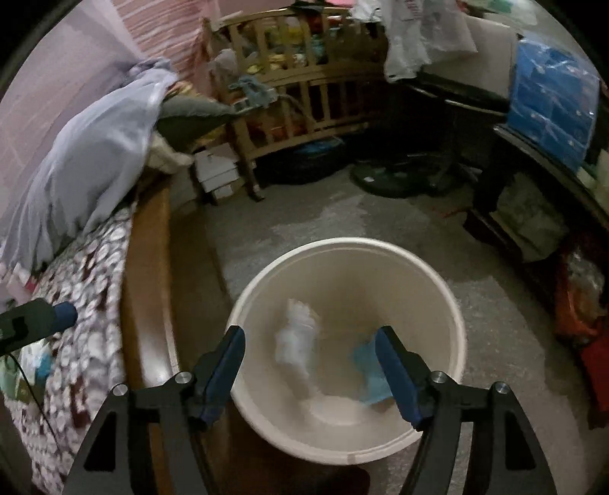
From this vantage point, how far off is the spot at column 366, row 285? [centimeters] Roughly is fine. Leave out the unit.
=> 35
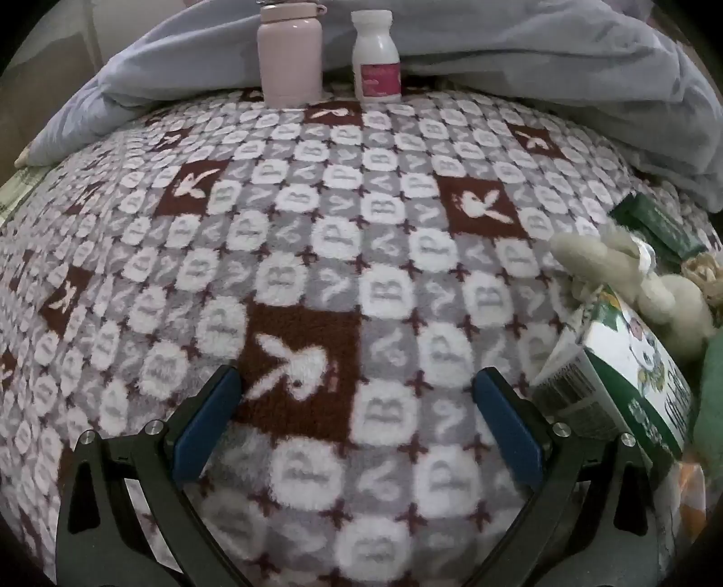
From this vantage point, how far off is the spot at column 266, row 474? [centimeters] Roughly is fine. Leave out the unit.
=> 8
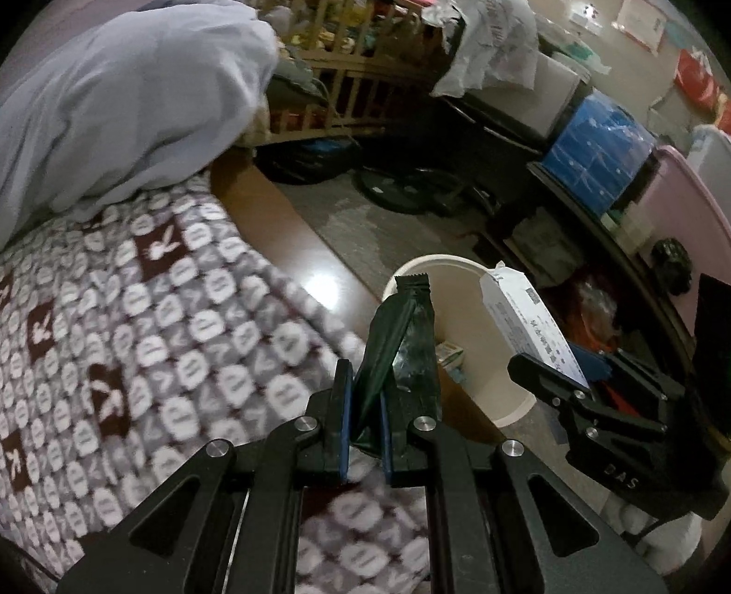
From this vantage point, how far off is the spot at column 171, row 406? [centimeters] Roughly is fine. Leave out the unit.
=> 14
